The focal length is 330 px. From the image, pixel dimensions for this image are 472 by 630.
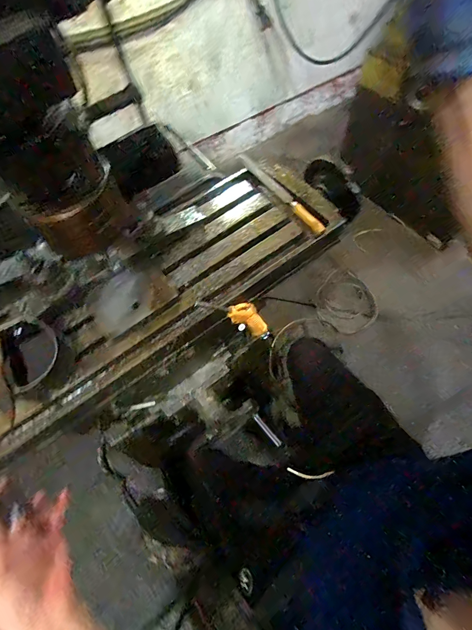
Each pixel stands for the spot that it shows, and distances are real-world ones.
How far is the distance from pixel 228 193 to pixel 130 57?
3.830ft

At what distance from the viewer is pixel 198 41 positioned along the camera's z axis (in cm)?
148.8

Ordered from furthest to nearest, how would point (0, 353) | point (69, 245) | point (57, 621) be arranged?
point (69, 245) → point (0, 353) → point (57, 621)

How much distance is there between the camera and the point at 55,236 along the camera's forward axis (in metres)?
0.497

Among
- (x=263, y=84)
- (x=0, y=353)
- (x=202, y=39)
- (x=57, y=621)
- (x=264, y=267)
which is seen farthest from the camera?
(x=263, y=84)

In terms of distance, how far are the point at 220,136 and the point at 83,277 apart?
164.7cm

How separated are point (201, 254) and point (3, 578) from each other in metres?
0.479

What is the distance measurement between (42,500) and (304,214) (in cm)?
56.8

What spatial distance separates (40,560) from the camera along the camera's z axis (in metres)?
0.324

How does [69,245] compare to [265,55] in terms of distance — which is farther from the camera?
[265,55]

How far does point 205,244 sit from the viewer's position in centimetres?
60.7

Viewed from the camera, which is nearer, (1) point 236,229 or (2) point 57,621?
(2) point 57,621

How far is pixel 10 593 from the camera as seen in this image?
293mm

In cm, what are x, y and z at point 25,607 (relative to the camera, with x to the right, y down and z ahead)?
(-18.9, 26.1, 29.5)

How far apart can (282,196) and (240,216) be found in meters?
0.092

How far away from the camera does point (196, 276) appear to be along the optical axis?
0.568 meters

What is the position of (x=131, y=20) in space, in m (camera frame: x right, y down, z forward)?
(-0.416, -1.172, 1.314)

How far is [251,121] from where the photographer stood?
2.011 metres

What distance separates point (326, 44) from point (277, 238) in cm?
138.9

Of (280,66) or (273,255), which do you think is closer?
(273,255)

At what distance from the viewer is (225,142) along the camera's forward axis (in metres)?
1.889

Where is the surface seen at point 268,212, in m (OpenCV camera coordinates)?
(0.063, -0.197, 0.631)

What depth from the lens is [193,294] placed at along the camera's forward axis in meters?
0.556
